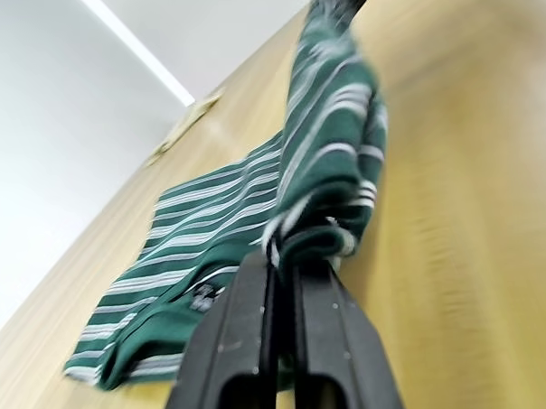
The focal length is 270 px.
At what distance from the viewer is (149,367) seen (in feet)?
0.504

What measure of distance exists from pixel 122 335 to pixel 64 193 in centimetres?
71.0

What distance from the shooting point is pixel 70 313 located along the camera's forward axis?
34.1 cm

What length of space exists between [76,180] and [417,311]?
0.876 metres

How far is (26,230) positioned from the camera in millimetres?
636

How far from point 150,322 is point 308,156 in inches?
5.47

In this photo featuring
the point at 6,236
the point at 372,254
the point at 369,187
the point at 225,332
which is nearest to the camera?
the point at 225,332

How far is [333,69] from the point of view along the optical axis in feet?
0.427

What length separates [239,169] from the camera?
0.288m

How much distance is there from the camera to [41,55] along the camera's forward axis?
0.768 metres

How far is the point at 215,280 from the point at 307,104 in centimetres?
11.4

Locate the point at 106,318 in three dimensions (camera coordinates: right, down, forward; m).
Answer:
(-0.144, 0.099, 0.236)

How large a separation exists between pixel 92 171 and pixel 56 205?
13.4 cm

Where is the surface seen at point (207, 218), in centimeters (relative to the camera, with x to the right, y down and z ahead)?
(-6.3, 1.4, 26.4)

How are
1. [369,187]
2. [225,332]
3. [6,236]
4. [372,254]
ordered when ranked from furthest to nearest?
[6,236], [372,254], [369,187], [225,332]

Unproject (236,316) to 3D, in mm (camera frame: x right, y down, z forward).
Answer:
(-9, 26, 63)

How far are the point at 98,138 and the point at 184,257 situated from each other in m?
0.768

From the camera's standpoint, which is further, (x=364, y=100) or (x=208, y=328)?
(x=364, y=100)

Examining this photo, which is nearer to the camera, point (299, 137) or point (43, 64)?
point (299, 137)

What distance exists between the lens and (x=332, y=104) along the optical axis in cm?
11.4

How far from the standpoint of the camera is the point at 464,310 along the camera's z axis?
94 millimetres

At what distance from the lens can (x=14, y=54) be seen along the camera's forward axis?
0.714 meters

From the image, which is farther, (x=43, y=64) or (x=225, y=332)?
(x=43, y=64)
